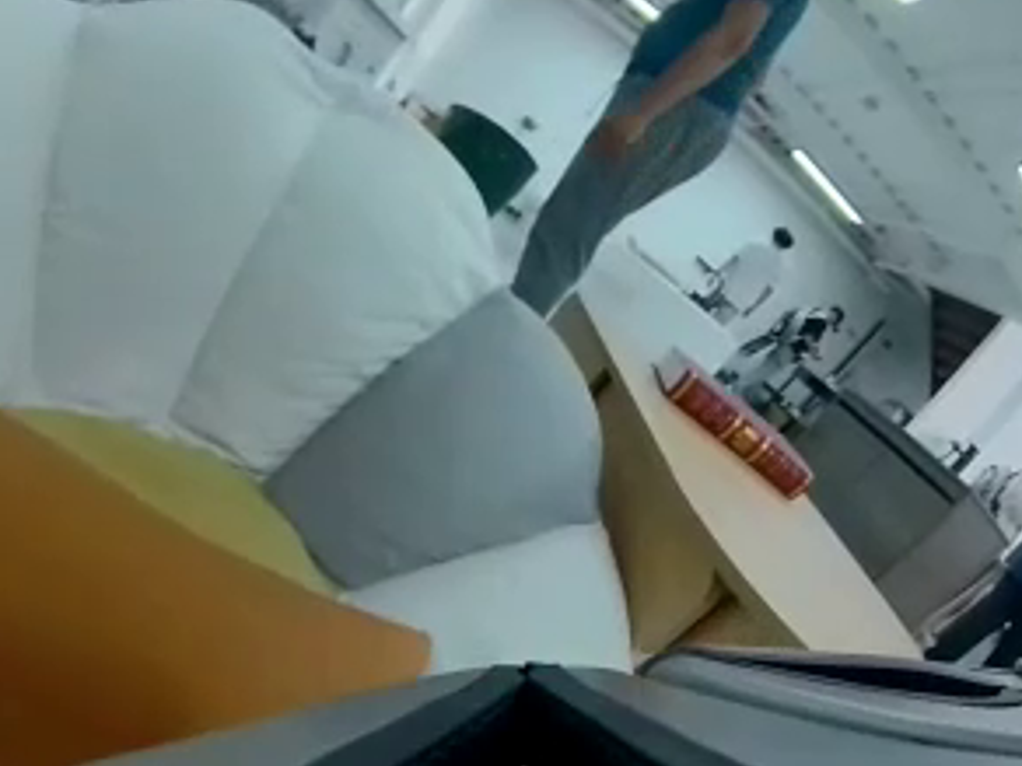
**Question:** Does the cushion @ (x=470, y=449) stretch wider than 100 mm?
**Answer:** Yes

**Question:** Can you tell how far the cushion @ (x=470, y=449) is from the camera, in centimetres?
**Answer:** Estimated at 47.5 cm.

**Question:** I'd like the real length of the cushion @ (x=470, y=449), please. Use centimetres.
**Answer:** Roughly 30.8 cm at its longest.

